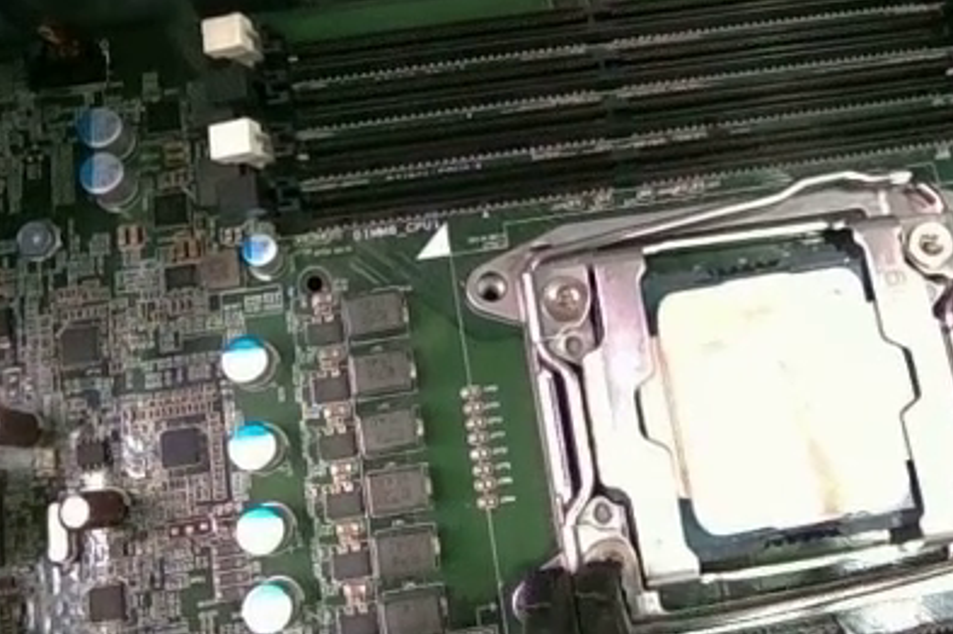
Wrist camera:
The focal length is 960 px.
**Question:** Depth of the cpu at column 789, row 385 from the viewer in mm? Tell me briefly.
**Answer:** The distance between the lens and the cpu at column 789, row 385 is 168 millimetres.

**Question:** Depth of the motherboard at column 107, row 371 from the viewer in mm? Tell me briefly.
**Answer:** The distance between the lens and the motherboard at column 107, row 371 is 172 millimetres.

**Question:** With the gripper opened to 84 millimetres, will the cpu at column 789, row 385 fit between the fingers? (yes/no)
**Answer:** Yes

